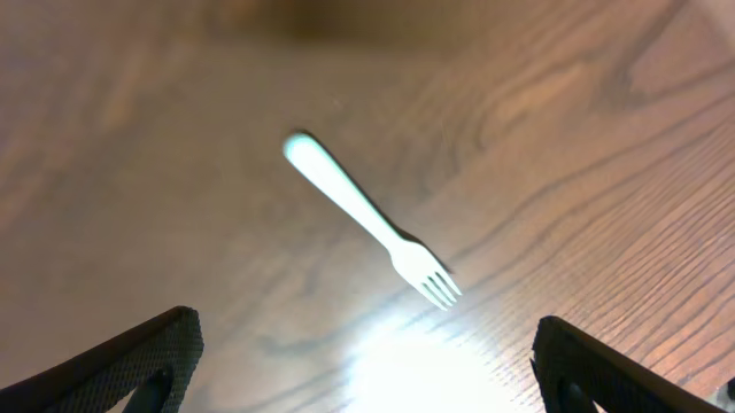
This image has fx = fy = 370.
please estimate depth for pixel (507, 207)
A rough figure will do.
27 centimetres

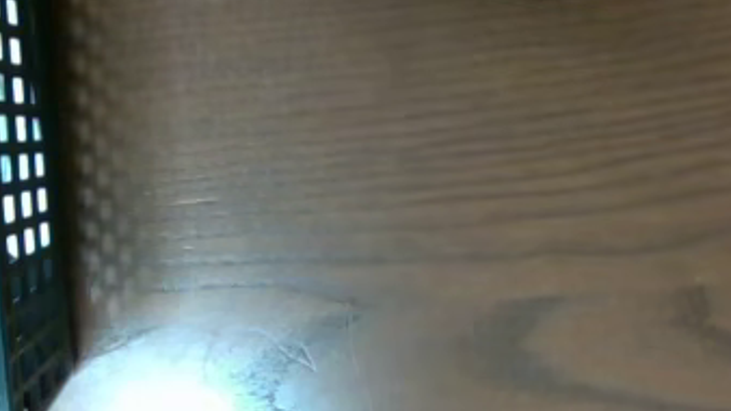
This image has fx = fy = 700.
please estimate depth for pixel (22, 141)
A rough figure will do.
22 centimetres

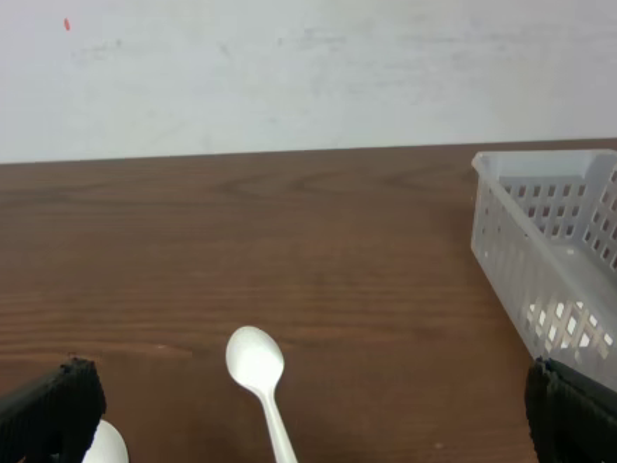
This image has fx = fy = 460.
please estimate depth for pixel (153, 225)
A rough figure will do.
46 centimetres

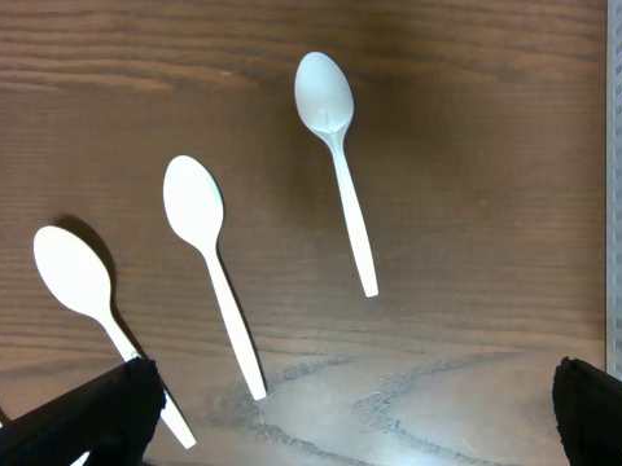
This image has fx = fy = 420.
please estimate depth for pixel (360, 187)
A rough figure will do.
28 centimetres

